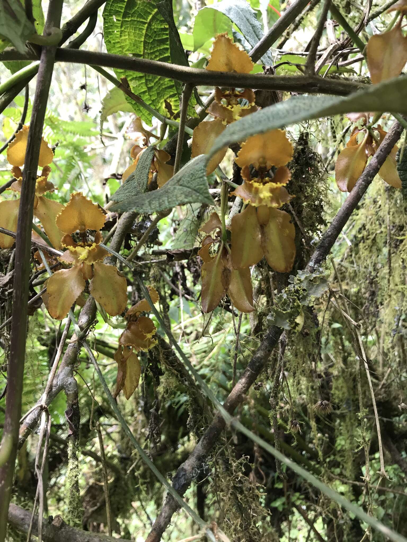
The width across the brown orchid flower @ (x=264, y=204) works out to 4.1 cm.
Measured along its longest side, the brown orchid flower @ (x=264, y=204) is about 9.1 cm.
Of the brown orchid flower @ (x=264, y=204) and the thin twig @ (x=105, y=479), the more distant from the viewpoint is the thin twig.
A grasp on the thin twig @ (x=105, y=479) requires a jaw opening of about 0.3 cm.
